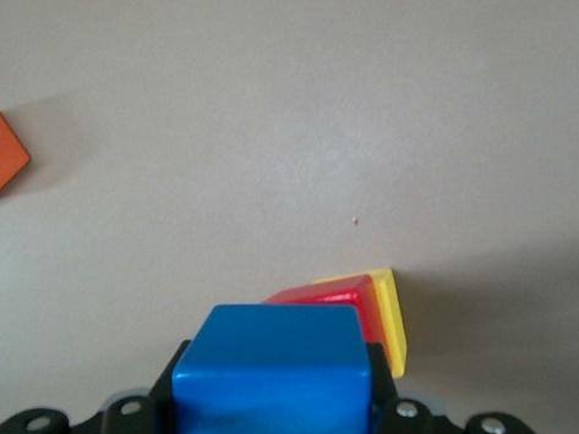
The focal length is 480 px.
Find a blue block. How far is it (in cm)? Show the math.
Pixel: (271, 380)
Opposite edges: (174, 396), (370, 396)
Size in the image = 370 - 174 = 196 px
Physical size ≈ 4.9 cm
Distance = focal length · physical size / size in the image = 480 · 4.9 / 196 = 12.0 cm
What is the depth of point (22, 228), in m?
0.348
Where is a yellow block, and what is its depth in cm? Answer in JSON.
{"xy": [382, 276], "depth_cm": 26.2}
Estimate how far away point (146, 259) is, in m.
0.323
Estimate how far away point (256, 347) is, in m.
0.130
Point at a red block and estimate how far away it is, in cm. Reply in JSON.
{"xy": [353, 291], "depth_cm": 20.6}
